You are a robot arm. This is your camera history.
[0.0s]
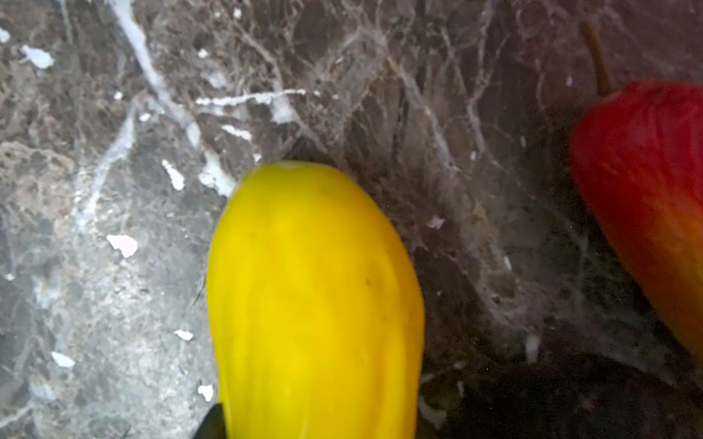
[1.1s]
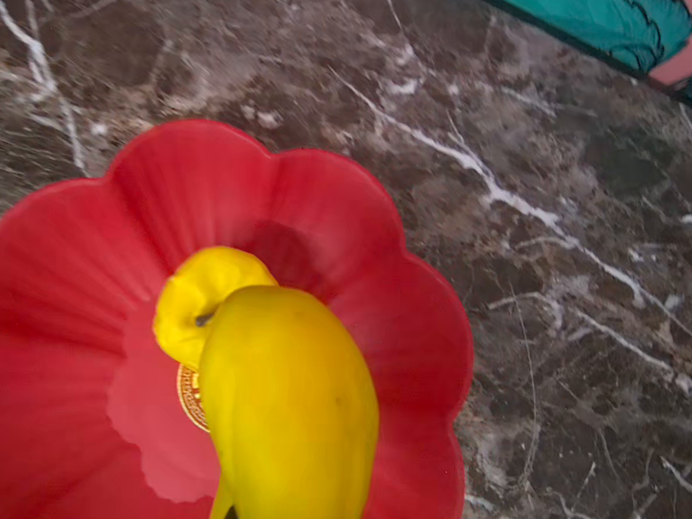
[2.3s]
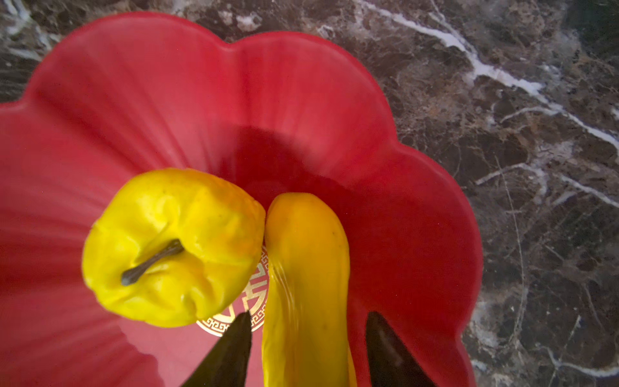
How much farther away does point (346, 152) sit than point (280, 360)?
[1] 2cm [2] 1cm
1
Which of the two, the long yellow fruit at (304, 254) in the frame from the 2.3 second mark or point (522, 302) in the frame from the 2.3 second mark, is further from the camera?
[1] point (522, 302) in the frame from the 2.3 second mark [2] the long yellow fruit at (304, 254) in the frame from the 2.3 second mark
1
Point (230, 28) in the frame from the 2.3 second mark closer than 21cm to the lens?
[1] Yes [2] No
1
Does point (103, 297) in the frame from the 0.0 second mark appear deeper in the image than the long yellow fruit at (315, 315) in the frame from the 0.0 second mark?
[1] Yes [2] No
1
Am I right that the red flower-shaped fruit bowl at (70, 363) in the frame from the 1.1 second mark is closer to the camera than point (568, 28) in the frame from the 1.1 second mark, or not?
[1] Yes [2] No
1
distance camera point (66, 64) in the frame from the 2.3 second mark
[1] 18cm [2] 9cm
2
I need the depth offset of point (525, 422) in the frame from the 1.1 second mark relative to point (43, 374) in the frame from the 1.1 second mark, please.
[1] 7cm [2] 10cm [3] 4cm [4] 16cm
2
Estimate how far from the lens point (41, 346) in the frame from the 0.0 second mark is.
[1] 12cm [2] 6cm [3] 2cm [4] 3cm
1
